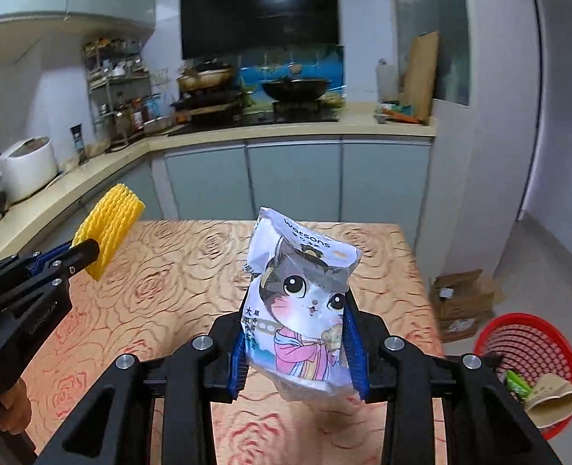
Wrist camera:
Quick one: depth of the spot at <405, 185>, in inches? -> Around 39.5 inches.
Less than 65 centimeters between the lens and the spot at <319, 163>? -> No.
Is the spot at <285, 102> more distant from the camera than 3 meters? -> No.
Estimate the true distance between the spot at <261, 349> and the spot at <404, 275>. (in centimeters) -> Around 32.9 centimeters.
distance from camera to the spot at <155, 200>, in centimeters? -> Around 107.7 centimeters.
